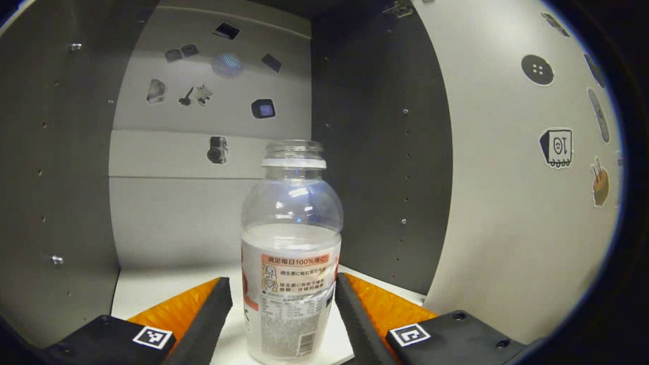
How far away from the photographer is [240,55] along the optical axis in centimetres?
33.3

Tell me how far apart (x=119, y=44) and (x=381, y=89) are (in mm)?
375

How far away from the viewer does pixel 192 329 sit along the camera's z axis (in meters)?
0.07

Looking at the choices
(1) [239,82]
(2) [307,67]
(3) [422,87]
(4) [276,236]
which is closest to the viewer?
(4) [276,236]

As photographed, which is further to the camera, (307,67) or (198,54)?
(307,67)

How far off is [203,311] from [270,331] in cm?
4.8

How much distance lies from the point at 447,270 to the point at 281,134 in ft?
1.15

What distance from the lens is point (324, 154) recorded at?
0.41m

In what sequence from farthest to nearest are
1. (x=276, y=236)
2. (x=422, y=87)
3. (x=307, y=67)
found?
(x=307, y=67) → (x=422, y=87) → (x=276, y=236)

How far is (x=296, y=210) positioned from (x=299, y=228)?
0.43 inches

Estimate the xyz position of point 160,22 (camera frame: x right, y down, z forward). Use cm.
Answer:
(-26.7, -32.7, 22.2)

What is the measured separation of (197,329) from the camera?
71mm

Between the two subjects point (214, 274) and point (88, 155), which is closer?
point (88, 155)

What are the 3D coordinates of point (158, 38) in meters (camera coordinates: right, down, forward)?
(-0.261, -0.281, 0.229)

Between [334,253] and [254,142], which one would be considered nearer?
[334,253]

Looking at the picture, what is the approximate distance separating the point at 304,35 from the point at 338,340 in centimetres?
61.6

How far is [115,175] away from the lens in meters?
0.21

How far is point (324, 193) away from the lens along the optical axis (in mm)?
131

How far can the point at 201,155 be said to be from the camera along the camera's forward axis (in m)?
0.30

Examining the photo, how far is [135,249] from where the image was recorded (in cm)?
23.5

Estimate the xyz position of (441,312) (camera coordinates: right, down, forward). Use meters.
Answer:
(0.155, 0.178, 0.211)

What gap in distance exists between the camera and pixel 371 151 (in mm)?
330

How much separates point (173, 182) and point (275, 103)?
235 millimetres
